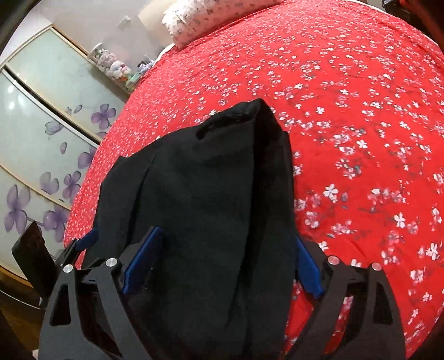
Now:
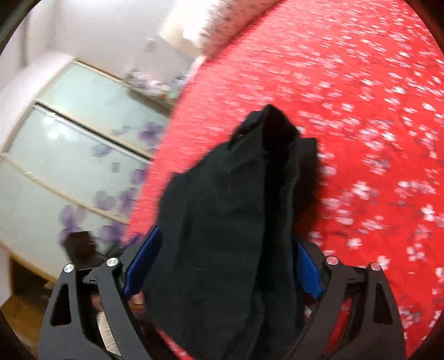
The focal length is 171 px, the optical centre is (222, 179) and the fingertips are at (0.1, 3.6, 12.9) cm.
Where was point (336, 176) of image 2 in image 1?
[304, 177]
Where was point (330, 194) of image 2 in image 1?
[296, 194]
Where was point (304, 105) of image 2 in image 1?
[273, 102]
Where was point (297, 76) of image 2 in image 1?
[270, 74]
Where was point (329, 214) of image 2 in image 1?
[296, 215]
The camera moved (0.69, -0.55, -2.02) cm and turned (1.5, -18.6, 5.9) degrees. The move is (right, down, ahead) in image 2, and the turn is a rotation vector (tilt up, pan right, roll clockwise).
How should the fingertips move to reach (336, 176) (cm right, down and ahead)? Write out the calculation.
In image 1: (304, 177)
Lens distortion: too large to triangulate
Estimated depth ≈ 11.9 cm
Right of the camera ≈ 9.4 cm
Down from the camera ≈ -0.2 cm
From the fingertips = (right, down, depth) − fingertips = (9.4, -0.2, 11.9) − (0.1, 3.6, 12.9) = (9.3, -3.8, -1.0) cm
Would the fingertips close on that exact spot? no
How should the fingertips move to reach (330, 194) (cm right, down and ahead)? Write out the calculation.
In image 1: (296, 194)
Lens distortion: too large to triangulate
Estimated depth ≈ 11.8 cm
Right of the camera ≈ 8.6 cm
Down from the camera ≈ 1.2 cm
From the fingertips = (right, down, depth) − fingertips = (8.6, 1.2, 11.8) − (0.1, 3.6, 12.9) = (8.5, -2.4, -1.1) cm
Would the fingertips close on that exact spot? no
